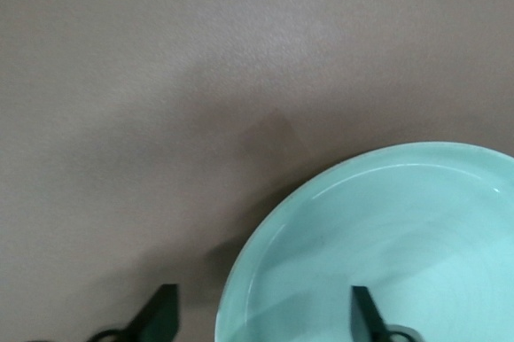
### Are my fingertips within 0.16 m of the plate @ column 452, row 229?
yes

